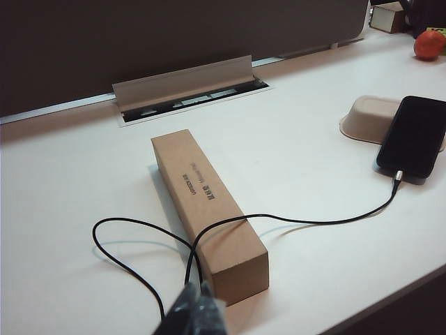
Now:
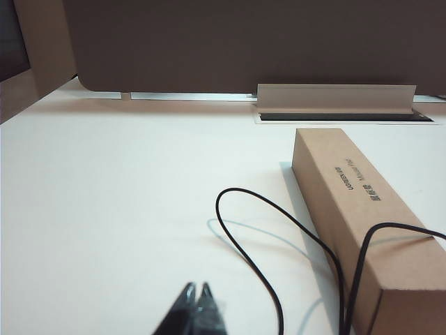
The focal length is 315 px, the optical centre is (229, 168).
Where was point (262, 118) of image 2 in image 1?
[125, 119]
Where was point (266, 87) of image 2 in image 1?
[121, 86]
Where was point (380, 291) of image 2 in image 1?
[211, 275]
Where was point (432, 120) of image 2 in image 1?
[268, 85]
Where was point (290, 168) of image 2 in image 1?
[158, 170]
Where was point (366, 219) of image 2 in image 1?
[204, 219]
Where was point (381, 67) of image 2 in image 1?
[219, 45]
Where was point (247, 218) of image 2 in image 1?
[127, 233]
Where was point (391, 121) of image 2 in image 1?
[236, 94]
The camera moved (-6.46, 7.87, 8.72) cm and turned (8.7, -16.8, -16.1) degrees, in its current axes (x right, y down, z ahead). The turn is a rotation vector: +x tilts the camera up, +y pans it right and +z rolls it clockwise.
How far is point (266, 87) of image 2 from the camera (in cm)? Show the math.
Match in image 1: (121, 86)
Lens distortion: small
Without the rotation = (121, 86) rotated by (-8.7, 16.8, 16.1) degrees = (236, 126)
Shift in y = 126 - 87 = 39 px
Pixels from centre = 126 - 168 = -42 px
Depth = (focal length * move down - pixels from centre * move ahead) / shift = (315 * 7.87 - (-42) * 8.72) / 39 = (2479.05 - (-366.24)) / 39 = 2845.29 / 39 = 73.0 cm
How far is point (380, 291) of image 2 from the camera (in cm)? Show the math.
Match in image 1: (211, 275)
Lens distortion: small
Without the rotation = (211, 275) rotated by (-8.7, 16.8, 16.1) degrees = (267, 336)
Shift in x = 267 - 380 = -113 px
Pixels from centre = 267 - 229 = 38 px
Depth = (focal length * move right - pixels from centre * move ahead) / shift = (315 * (-6.46) - 38 * 8.72) / (-113) = (-2034.9 - 331.36) / (-113) = -2366.26 / (-113) = 20.9 cm
